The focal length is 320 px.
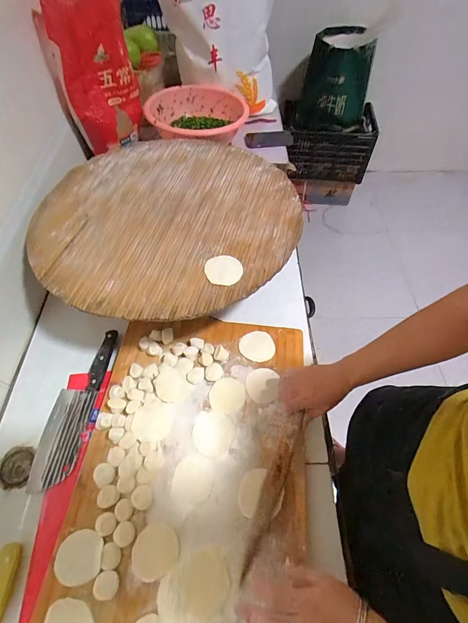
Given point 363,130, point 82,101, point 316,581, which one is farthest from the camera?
point 363,130

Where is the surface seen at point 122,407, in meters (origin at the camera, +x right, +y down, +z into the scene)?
(-0.199, 0.172, 0.565)

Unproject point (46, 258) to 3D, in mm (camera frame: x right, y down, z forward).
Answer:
(-347, -98, 585)

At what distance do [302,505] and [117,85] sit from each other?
1.058 meters

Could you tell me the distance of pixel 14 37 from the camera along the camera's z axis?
0.945 meters

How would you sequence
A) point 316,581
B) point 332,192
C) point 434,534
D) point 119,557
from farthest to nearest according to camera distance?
1. point 332,192
2. point 119,557
3. point 316,581
4. point 434,534

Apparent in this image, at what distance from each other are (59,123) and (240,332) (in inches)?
29.86

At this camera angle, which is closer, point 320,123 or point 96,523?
point 96,523

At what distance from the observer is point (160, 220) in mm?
640

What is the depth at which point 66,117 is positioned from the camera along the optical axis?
0.841 metres

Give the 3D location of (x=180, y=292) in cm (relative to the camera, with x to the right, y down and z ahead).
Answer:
(-9.3, -3.3, 54.6)

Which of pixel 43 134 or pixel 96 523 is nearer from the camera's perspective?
pixel 96 523

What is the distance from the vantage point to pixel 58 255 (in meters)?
0.597

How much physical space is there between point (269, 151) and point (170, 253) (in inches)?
24.52

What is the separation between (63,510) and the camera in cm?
50.2

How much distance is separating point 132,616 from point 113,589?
0.141ft

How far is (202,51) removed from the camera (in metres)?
0.990

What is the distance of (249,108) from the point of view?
1066 millimetres

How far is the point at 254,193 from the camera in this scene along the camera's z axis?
69.7 centimetres

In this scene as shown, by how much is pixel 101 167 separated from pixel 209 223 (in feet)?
1.077

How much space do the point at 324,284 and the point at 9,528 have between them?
1474 millimetres

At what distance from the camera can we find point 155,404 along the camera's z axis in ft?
1.874

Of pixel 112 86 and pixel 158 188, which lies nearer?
pixel 158 188
